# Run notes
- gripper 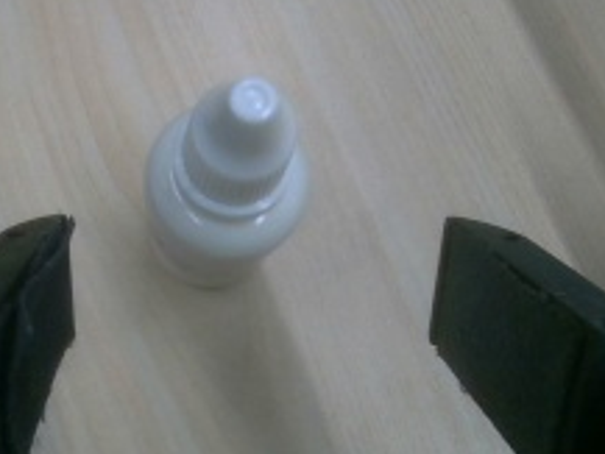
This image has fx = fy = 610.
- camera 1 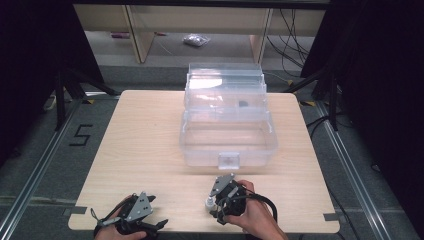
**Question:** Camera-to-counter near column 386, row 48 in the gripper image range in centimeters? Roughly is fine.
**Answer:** Maybe 18 centimetres.

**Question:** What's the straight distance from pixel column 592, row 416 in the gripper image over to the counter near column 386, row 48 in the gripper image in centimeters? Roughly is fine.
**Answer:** Straight line: 13 centimetres.

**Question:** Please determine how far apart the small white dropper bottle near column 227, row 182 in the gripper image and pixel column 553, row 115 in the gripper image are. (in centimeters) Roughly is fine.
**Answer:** Approximately 13 centimetres.

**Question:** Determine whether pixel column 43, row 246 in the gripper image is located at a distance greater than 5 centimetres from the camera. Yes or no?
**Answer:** Yes

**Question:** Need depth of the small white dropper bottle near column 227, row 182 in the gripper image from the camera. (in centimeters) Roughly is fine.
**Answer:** Maybe 9 centimetres.

